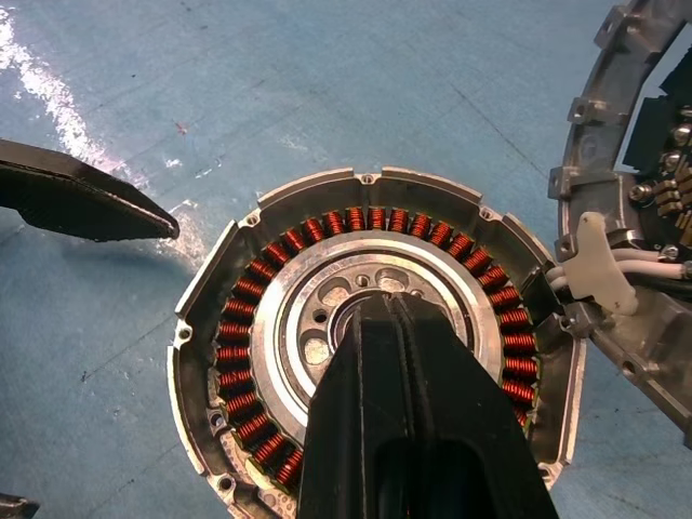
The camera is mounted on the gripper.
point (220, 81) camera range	8.3 in
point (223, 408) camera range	4.3 in
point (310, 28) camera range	9.0 in
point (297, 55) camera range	8.6 in
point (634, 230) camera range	3.6 in
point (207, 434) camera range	4.1 in
